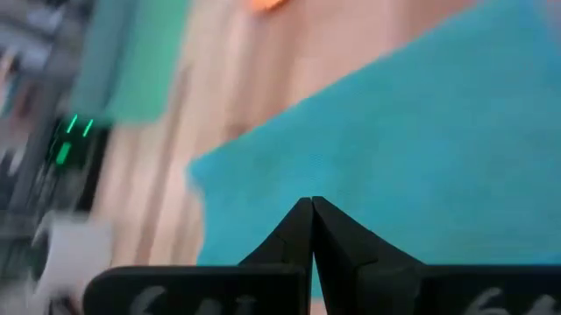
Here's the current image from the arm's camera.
Q: Depth check: which is nearer the camera, the spot at pixel <330, 149> or the spot at pixel <313, 224>?
A: spot at pixel <313, 224>
Q: Along the viewing direction, how far away is the spot at pixel <384, 219> (cm)? No need to be exact. Leave out the unit.
A: 18
Q: How far is the spot at pixel <121, 13> from me, looking through this camera (cm)? No need to be exact. Leave out the unit.
A: 48
Q: Which is farther away in this picture, the spot at pixel <159, 263> or the spot at pixel <295, 124>?
A: spot at pixel <159, 263>
